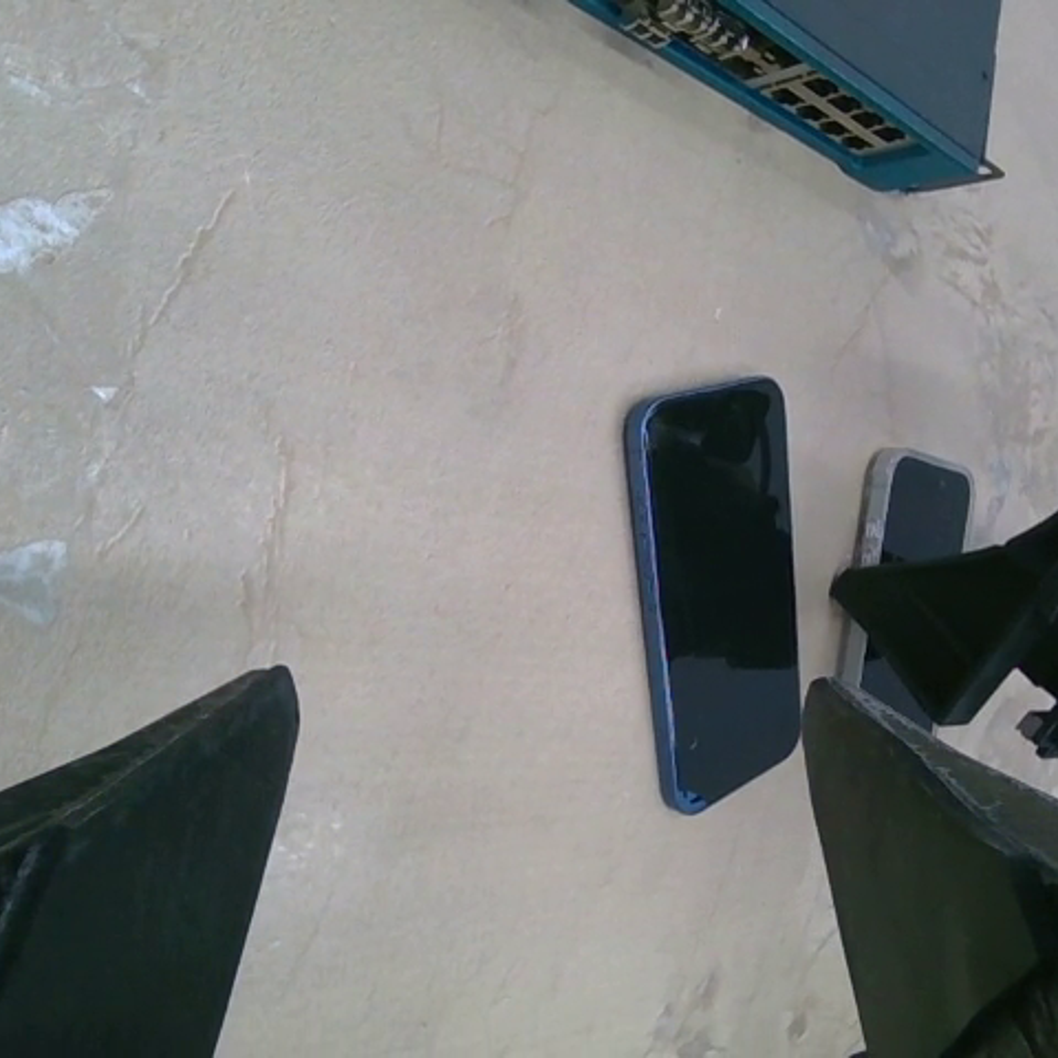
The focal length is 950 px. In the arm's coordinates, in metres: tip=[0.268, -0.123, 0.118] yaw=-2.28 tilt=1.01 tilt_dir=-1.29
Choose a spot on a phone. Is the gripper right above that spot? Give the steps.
Phone: at (708, 435)
Going straight down, the gripper lands at: (262, 615)
Offset right in the image ≈ 0.148 m
Offset up in the image ≈ 0.049 m
Image right, in the arm's axes = (cos(yaw), sin(yaw)) = (cos(-2.28), sin(-2.28)) = (-0.651, -0.759)
Image up, in the arm's axes = (-sin(yaw), cos(yaw)) = (0.759, -0.651)
Move = offset right × image right + offset up × image up = 0.148 × (-0.651, -0.759) + 0.049 × (0.759, -0.651) = (-0.059, -0.144) m
Target = tip + move = (0.268, -0.123) + (-0.059, -0.144) = (0.209, -0.267) m
Distance to move = √((-0.059)² + (-0.144)²) = 0.156 m
Lined up (within 0.02 m)? 0.156 ≥ 0.02, so no
